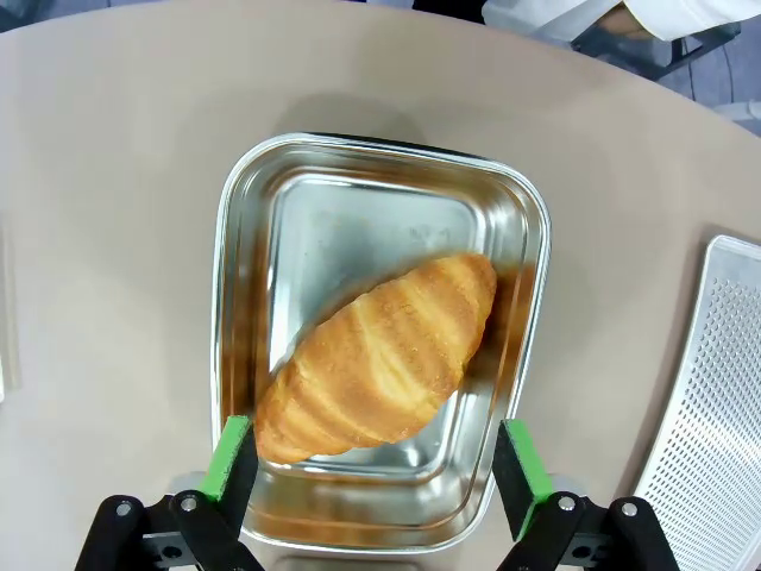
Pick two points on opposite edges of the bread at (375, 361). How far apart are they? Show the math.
True span ≈ 6.4 cm
Opposite edges: (340, 309), (421, 428)
Apparent span = √((421 - 340)² + (428 - 309)²) = 144 px
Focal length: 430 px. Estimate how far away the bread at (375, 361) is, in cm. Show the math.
Distance from the camera = focal length × true span / apparent span = 430 × 6.4 / 144 = 19.1 cm
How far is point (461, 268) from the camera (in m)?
0.187
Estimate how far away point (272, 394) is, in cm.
20.1
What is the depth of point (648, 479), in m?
0.265
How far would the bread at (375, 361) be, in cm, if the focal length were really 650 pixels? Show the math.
Distance from the camera = focal length × true span / apparent span = 650 × 6.4 / 144 = 28.9 cm
